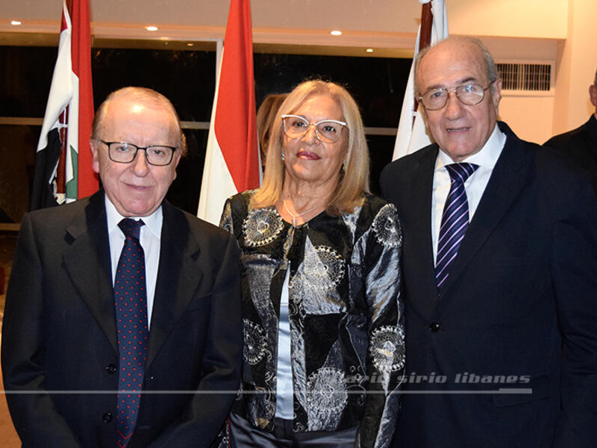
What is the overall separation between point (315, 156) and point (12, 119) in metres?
5.16

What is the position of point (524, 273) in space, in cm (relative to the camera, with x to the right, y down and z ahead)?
(66, 14, 188)

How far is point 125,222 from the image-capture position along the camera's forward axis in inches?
73.9

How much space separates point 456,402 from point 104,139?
1.28 metres

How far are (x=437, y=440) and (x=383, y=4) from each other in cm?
406

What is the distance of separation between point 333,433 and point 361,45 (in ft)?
14.2

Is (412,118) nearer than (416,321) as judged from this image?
No

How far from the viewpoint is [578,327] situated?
1876 mm

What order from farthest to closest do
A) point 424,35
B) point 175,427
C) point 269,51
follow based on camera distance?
point 269,51
point 424,35
point 175,427

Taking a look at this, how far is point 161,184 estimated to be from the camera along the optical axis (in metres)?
1.90

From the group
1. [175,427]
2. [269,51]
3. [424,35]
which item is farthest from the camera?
[269,51]

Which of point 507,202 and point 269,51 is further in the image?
point 269,51

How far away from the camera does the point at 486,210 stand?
192 centimetres

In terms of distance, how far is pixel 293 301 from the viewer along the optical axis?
197 cm

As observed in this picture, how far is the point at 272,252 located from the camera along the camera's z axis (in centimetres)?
203

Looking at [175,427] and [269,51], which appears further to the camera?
[269,51]

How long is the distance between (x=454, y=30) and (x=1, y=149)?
437cm

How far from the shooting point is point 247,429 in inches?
79.4

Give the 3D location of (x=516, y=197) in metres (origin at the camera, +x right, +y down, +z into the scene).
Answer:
(0.65, -0.08, 1.92)

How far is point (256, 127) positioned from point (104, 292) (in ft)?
5.62

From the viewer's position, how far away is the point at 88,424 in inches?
68.7

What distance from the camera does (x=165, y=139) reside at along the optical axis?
1.87m

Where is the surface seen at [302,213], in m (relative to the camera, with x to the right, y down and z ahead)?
(0.01, -0.03, 2.10)
